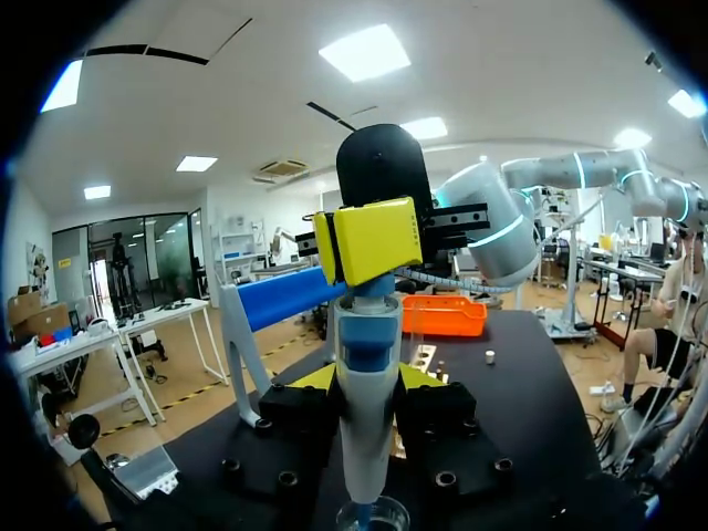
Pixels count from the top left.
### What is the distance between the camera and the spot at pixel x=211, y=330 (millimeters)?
2938 millimeters

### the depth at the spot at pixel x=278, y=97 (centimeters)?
174.1 centimeters

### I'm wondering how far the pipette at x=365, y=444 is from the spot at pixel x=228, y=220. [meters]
5.137 meters

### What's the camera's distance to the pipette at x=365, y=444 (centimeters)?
9.4 centimeters

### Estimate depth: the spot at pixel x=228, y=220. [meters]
4.185 meters

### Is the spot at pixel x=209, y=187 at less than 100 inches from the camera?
No

